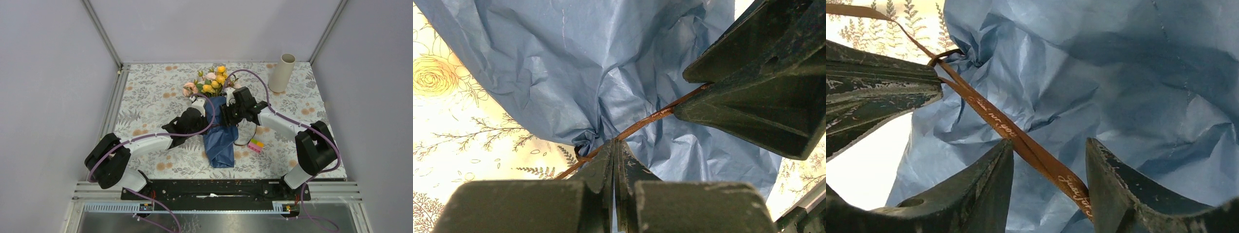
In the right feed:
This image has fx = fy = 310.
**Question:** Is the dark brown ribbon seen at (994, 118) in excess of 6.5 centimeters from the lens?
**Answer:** yes

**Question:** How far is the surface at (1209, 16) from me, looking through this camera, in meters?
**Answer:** The surface at (1209, 16) sits about 0.096 meters away.

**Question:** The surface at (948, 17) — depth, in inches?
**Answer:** Roughly 7.4 inches.

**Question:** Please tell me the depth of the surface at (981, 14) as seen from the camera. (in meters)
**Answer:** Roughly 0.175 meters from the viewpoint.

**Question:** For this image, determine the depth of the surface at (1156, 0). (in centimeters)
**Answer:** Roughly 9.8 centimeters from the viewpoint.

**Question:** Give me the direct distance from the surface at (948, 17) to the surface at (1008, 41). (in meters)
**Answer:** That's roughly 0.057 meters.

